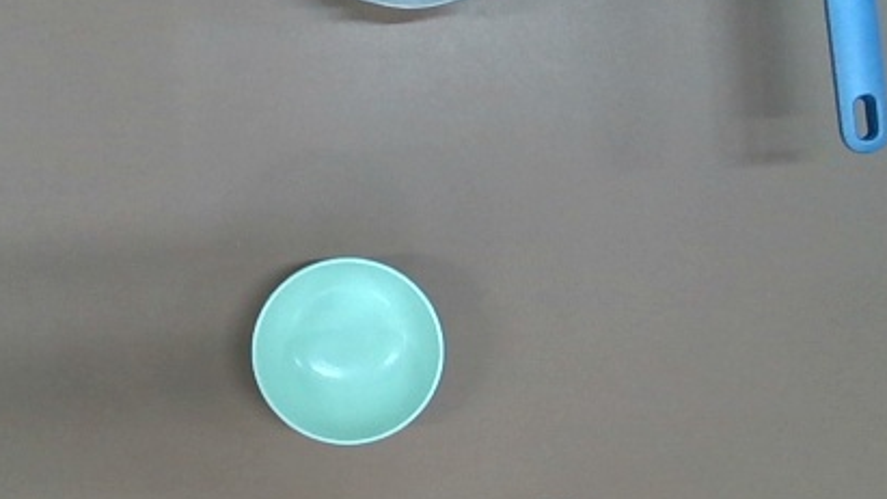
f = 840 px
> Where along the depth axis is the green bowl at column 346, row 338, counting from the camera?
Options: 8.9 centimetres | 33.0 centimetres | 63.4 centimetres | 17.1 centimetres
63.4 centimetres
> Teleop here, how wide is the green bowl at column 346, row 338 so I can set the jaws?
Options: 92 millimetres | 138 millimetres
138 millimetres
